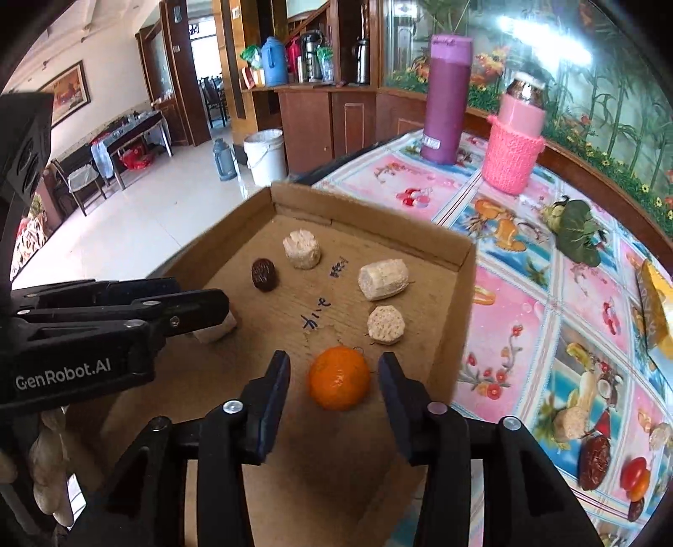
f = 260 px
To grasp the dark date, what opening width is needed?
0.021 metres
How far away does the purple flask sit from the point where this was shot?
0.269 metres
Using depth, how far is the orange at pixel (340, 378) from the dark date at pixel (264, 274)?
0.107 metres
